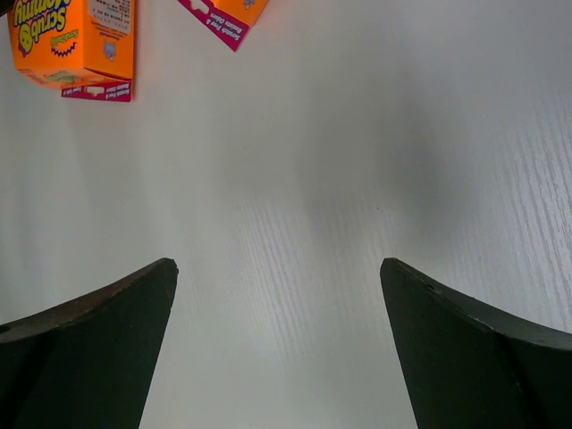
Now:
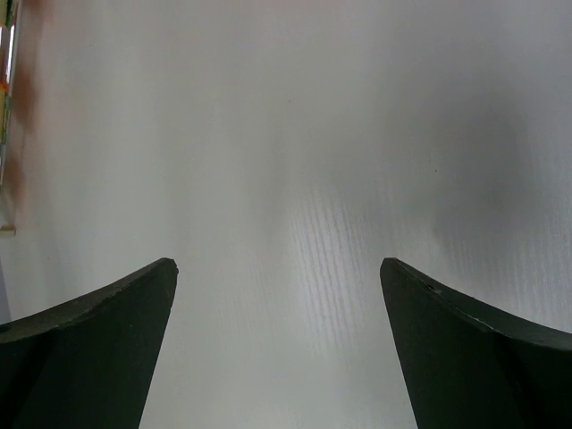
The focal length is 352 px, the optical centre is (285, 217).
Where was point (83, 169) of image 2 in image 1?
[24, 210]
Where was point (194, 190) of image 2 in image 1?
[154, 229]
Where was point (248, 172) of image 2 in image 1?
[208, 212]
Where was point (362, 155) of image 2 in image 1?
[314, 195]
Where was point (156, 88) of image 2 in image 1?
[105, 131]
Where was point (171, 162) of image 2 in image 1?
[126, 202]
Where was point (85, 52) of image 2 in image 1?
[18, 90]
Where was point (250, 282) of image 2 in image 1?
[218, 313]
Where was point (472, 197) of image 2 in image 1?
[407, 229]
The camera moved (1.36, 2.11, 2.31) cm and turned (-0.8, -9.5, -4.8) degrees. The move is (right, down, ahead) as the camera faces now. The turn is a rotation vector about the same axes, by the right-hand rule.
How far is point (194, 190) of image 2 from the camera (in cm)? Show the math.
Same point in image 1: (154, 229)
Lens distortion: small
Without the rotation = (154, 229) rotated by (0.8, 9.5, 4.8) degrees = (217, 216)
Disparity in y = 216 - 190 = 26 px
Pixels from centre = 216 - 217 = -1 px
Depth = (focal length · move down - pixels from centre · move ahead) / disparity = (352 · 2.11 - (-1) · 2.31) / 26 = (742.72 - (-2.31)) / 26 = 745.03 / 26 = 28.7 cm
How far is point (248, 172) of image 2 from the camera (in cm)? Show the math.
Same point in image 1: (208, 212)
Lens distortion: small
Without the rotation = (208, 212) rotated by (0.8, 9.5, 4.8) degrees = (268, 203)
Disparity in y = 203 - 172 = 31 px
Pixels from centre = 203 - 217 = -14 px
Depth = (focal length · move down - pixels from centre · move ahead) / disparity = (352 · 2.11 - (-14) · 2.31) / 31 = (742.72 - (-32.34)) / 31 = 775.06 / 31 = 25.0 cm
